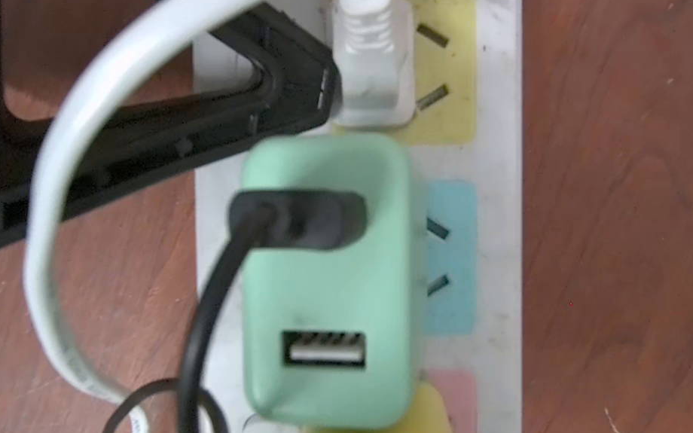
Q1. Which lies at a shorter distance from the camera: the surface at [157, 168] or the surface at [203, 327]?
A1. the surface at [203, 327]

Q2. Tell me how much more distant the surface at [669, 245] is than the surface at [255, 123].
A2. 0.032 m

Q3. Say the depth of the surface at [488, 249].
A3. 0.128 m

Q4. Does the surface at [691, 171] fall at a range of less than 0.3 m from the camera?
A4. yes

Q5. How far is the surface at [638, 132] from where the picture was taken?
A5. 0.142 m

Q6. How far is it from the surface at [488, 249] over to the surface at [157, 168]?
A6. 0.079 m

